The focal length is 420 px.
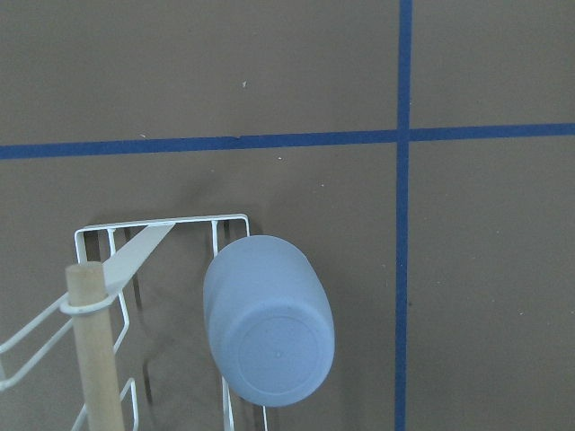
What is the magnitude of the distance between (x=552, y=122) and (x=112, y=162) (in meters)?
0.36

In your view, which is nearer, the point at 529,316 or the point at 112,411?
the point at 112,411

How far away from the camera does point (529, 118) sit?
0.35 metres

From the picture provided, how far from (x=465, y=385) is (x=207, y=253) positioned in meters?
0.27

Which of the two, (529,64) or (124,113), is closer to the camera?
(124,113)

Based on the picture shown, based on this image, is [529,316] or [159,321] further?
[529,316]

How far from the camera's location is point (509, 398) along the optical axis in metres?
0.39

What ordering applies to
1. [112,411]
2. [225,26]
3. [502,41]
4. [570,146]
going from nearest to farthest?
1. [112,411]
2. [225,26]
3. [502,41]
4. [570,146]

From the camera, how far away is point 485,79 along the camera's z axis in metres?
0.34

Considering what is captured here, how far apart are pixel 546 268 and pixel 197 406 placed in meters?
0.33

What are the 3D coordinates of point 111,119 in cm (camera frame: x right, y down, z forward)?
(-13.2, -7.4, 31.5)

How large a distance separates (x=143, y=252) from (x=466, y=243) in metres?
0.27

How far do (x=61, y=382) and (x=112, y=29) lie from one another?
11.18 inches

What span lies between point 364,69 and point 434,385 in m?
0.28

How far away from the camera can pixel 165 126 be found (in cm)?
31.9

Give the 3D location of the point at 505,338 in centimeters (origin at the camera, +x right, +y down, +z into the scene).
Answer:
(19.8, 11.0, 37.9)

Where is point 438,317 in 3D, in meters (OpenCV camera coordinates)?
(0.134, 0.089, 0.369)

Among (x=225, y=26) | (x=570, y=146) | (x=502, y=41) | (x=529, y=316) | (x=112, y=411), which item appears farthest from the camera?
(x=529, y=316)

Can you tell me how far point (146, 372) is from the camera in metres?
0.35

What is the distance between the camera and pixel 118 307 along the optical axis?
1.111ft

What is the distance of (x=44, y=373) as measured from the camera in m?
0.34

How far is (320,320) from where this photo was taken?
0.691 ft

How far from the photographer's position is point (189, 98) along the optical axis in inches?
12.49
